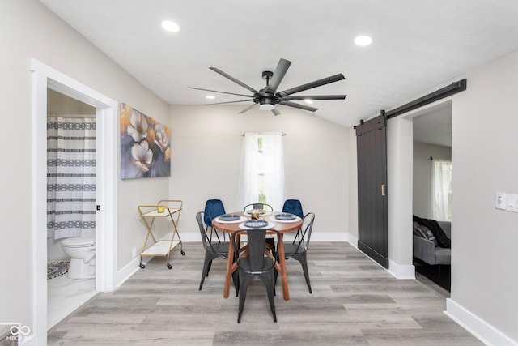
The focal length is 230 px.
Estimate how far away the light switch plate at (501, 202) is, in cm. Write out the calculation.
Opposite edges: (501, 192), (499, 209)
Real size ≈ 13.3 cm
Size in the image = √((501 - 499)² + (209 - 192)²) = 17 px
Depth = focal length × real size / size in the image = 230 × 13.3 / 17 = 179.9 cm
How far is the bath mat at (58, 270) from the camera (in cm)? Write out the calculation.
Opposite edges: (46, 269), (68, 269)
Real size ≈ 29.7 cm
Size in the image = 68 - 46 = 22 px
Depth = focal length × real size / size in the image = 230 × 29.7 / 22 = 310.5 cm
